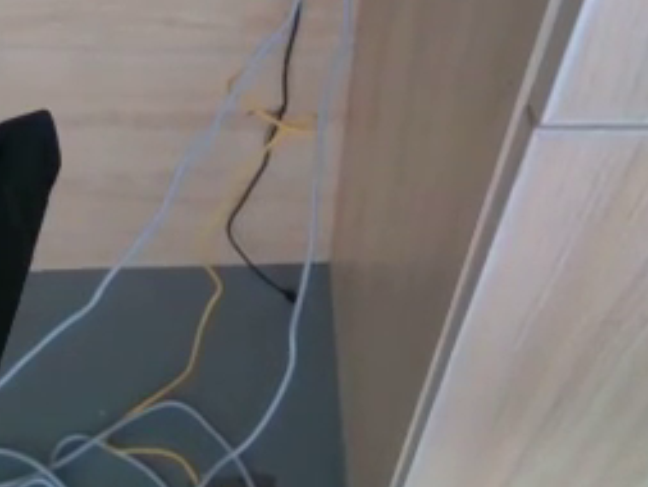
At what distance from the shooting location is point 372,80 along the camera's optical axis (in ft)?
2.54

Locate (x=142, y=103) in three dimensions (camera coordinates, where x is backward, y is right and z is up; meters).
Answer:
(-0.992, -0.218, 0.165)

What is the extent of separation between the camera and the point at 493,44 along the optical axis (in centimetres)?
41.3

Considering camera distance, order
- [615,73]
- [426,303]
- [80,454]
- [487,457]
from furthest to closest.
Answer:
[80,454] → [487,457] → [426,303] → [615,73]

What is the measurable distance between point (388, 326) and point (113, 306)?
1.904 feet

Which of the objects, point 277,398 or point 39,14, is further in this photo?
point 277,398

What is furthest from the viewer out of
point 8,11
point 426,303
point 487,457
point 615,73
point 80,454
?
point 80,454

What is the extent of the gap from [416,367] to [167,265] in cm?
69.5

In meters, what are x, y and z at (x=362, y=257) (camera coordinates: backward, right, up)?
(-0.889, 0.039, -0.015)

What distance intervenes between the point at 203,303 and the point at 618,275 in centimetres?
80.0

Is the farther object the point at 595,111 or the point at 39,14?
the point at 39,14

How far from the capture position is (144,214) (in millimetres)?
1158

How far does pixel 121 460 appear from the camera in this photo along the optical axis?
109.5cm

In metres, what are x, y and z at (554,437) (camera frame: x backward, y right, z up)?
(-0.643, 0.172, -0.145)

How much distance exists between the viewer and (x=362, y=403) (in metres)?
0.92

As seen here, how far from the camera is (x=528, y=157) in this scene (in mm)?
399

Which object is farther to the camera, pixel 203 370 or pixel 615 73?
pixel 203 370

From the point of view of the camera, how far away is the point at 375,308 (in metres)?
0.82

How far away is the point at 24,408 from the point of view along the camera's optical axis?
1118mm

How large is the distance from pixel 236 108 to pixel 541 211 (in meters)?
0.63

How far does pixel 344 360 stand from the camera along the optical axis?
1077 millimetres

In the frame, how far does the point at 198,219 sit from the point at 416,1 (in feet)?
2.14

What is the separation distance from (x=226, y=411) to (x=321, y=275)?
0.791 ft
